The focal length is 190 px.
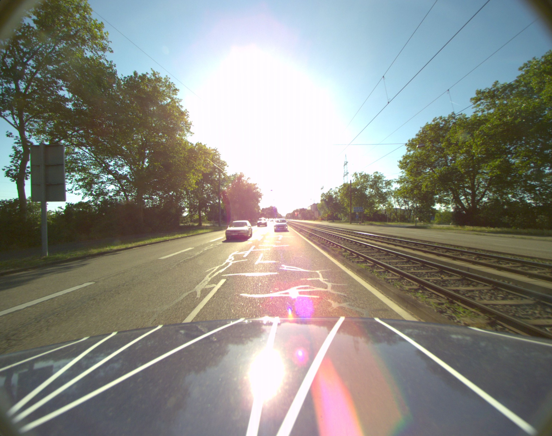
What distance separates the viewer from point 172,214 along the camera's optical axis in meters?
28.9

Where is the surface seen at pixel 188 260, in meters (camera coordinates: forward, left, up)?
(8.22, 3.76, -1.71)

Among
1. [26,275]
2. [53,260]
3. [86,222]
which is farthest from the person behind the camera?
[86,222]

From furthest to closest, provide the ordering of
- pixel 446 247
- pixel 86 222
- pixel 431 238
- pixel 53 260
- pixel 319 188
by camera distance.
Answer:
pixel 319 188 → pixel 86 222 → pixel 431 238 → pixel 446 247 → pixel 53 260

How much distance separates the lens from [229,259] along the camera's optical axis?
830 cm

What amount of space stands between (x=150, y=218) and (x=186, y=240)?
13121mm

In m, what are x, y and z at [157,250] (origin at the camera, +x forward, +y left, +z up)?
(11.32, 6.95, -1.74)

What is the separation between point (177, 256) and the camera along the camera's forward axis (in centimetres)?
907

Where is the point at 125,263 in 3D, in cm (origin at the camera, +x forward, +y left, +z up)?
(777, 609, -175)

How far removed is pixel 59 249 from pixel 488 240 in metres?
28.7

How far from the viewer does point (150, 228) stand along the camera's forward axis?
78.8 ft

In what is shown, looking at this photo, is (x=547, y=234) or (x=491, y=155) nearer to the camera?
(x=547, y=234)

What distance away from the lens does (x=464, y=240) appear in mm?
14383

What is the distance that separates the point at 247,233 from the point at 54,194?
1002 centimetres

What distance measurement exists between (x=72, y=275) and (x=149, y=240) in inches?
374

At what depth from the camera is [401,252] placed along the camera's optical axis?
28.7 ft

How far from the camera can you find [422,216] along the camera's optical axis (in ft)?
226

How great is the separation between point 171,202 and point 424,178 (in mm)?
34287

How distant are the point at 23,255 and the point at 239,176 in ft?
180

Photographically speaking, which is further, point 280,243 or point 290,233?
point 290,233

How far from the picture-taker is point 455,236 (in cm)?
1793

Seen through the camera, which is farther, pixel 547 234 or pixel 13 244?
pixel 547 234

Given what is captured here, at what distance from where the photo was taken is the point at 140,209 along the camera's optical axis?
22.9 m
